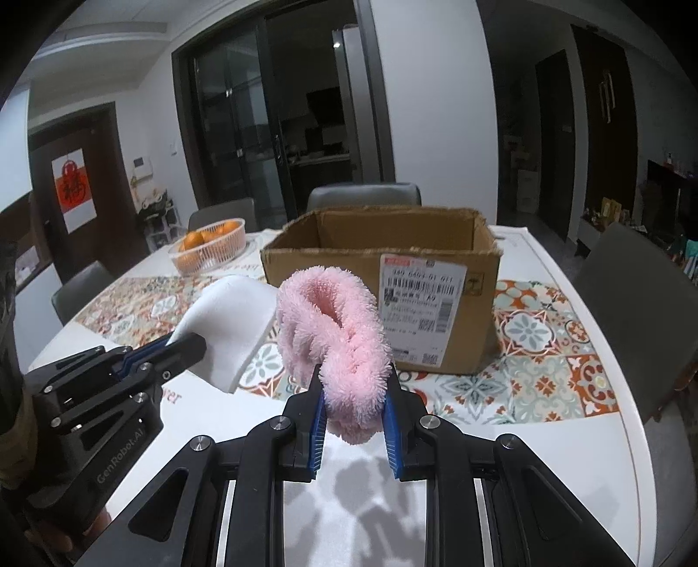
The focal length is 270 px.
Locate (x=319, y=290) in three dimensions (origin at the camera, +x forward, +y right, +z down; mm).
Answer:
(126, -16, -5)

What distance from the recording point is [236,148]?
1.58 meters

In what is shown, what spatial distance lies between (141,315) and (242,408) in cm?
45.0

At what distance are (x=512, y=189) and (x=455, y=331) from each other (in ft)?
11.86

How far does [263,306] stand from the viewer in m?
0.17

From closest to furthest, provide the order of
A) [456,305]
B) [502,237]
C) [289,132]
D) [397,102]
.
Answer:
[456,305], [502,237], [397,102], [289,132]

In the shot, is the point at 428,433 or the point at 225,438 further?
the point at 225,438

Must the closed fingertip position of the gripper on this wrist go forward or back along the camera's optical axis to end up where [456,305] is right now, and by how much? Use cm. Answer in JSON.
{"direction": "forward", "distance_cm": 9.9}

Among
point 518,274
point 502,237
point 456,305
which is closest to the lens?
point 456,305

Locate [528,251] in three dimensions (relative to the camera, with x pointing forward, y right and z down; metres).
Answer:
(0.505, 0.396, -0.112)

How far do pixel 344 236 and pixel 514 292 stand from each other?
0.29 meters

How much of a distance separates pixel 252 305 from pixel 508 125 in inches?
156.41

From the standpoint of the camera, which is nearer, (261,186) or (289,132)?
(261,186)

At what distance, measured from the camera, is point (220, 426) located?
0.26 m

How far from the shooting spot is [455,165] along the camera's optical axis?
48.71 inches

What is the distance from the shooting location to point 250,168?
166.1cm

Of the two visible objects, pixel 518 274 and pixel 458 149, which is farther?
pixel 458 149

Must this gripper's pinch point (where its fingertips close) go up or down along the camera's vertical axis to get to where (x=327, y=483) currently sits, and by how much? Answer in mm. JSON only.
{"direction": "down", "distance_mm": 126}

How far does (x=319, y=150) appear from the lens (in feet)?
11.08

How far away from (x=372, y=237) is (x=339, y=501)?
319mm

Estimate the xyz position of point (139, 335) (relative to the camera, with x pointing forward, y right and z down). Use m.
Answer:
(0.433, -0.450, 0.073)

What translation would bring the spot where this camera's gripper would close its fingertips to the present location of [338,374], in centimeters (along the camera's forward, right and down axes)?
(-3.3, -0.6, -1.0)

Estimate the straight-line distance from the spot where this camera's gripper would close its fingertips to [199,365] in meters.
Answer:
0.10

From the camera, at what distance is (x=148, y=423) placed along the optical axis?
77 millimetres

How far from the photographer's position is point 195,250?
58.8 centimetres

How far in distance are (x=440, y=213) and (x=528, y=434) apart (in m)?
0.28

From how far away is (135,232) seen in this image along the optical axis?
170.7 centimetres
